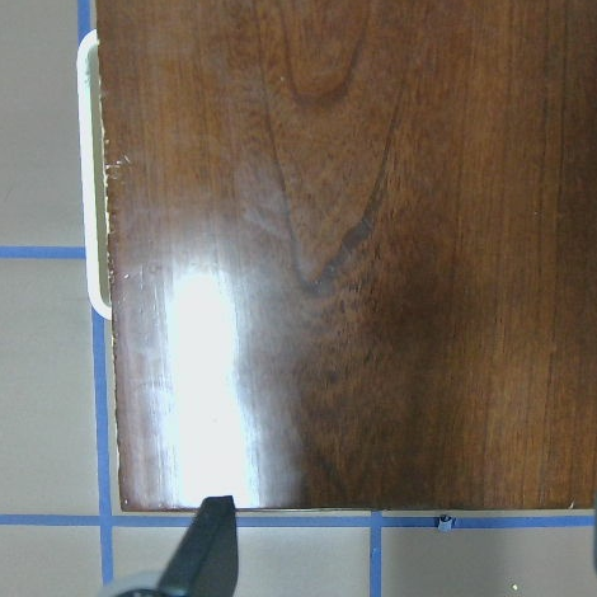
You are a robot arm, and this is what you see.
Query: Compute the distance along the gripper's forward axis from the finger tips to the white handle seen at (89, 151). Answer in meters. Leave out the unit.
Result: 0.191
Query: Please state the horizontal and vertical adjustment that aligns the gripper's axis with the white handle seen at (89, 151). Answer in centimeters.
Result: left by 17.2, up by 11.9
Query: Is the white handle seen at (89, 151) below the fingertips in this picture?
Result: no
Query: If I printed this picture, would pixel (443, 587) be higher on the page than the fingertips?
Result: no
